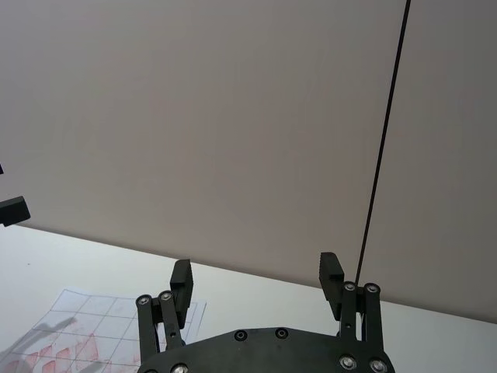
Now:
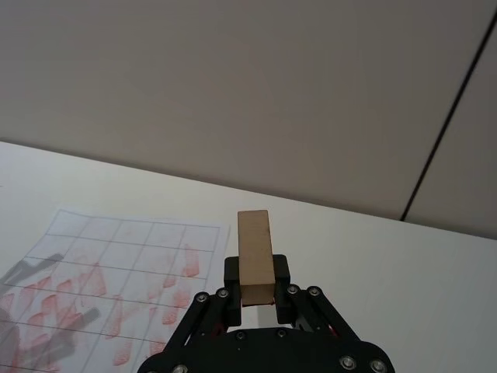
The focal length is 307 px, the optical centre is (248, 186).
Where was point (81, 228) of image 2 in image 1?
[82, 305]
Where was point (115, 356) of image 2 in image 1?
out of view
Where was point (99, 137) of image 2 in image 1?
[102, 231]
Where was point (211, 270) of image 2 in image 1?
[187, 338]
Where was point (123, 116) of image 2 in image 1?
[124, 215]
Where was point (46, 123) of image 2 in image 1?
[60, 219]
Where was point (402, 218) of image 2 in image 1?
hidden
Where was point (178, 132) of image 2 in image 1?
[167, 227]
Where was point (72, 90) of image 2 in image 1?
[87, 194]
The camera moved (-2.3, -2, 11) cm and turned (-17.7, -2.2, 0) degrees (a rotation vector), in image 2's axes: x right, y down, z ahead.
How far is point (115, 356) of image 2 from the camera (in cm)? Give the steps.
In image 1: out of view, so can't triangulate
Depth: about 25.3 cm
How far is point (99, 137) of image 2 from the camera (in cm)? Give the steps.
In image 1: (102, 231)
Lens distortion: small
With the camera's turn undone = (102, 231) rotated by (17.7, 2.2, 0) degrees = (116, 135)
Parallax in x = 116 - 99 = 17 px
Pixels from centre = 116 - 248 = -132 px
Depth = (focal length * move right - pixels from centre * move ahead) / parallax = (307 * (-2.3) - (-132) * 11) / 17 = (-706.1 - (-1452)) / 17 = 745.9 / 17 = 43.9 cm
